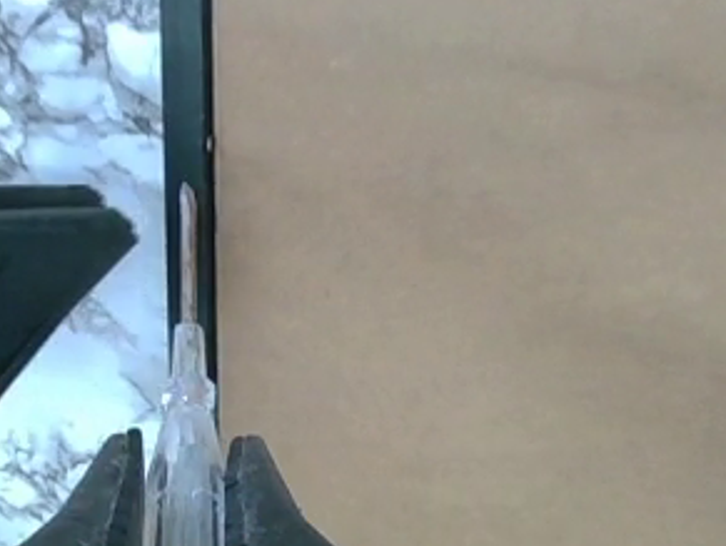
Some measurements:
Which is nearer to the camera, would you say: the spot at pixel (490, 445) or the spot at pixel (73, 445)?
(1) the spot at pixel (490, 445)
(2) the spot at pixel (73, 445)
1
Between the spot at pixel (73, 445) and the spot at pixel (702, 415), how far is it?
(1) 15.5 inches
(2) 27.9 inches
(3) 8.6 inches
3
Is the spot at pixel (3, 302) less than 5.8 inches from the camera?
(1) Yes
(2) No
2
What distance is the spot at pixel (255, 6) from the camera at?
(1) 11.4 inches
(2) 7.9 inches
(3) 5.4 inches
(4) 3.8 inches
1
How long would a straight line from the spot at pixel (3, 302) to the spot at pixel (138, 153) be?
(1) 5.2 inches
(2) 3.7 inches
2
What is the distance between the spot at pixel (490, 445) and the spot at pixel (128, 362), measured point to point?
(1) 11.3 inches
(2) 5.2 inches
2
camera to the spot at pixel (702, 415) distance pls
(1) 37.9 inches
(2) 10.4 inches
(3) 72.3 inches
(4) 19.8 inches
2
